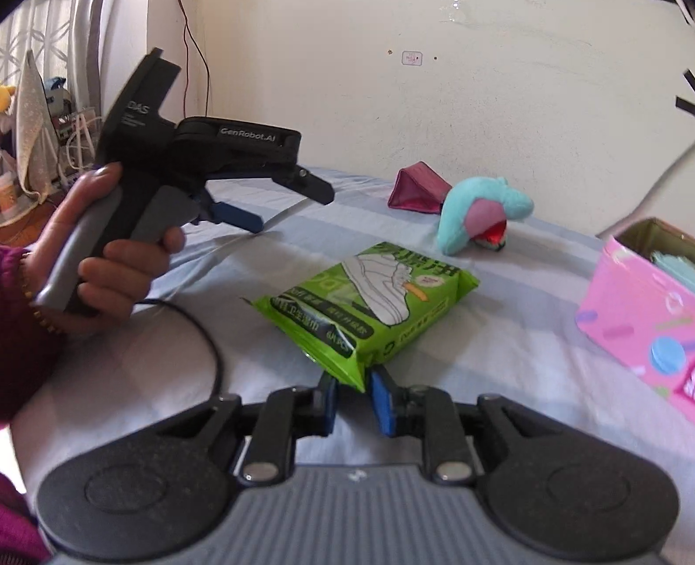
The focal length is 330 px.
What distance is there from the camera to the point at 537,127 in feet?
1.20

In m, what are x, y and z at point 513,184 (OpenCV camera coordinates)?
(0.246, -0.150, 0.427)

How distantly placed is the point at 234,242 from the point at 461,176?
35.6 centimetres

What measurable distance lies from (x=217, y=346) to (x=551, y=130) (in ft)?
1.56

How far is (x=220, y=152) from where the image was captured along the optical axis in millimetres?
176

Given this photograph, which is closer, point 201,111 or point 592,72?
point 592,72

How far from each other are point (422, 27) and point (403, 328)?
0.47 m

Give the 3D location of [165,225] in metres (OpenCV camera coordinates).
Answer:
(-0.123, -0.040, 0.194)

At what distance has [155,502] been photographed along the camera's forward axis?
40 millimetres

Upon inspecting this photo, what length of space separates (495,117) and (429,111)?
104 mm

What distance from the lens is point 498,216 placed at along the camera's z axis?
0.25 m

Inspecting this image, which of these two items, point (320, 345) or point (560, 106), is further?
point (560, 106)

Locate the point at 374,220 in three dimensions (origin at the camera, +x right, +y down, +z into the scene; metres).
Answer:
(0.029, -0.067, 0.349)

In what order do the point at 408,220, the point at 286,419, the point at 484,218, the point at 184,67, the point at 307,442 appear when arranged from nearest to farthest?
the point at 286,419 < the point at 307,442 < the point at 484,218 < the point at 408,220 < the point at 184,67

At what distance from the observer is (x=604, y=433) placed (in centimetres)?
11.9

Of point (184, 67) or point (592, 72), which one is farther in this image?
point (184, 67)

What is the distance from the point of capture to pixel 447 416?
7.6 centimetres

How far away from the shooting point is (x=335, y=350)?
0.15 metres

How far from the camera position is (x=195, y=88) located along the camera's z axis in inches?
25.70

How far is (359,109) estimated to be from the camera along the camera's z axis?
50.3 centimetres

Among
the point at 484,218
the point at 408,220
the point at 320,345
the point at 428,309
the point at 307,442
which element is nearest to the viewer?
the point at 307,442

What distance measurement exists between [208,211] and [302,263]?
98 millimetres

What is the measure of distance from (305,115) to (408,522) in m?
0.64
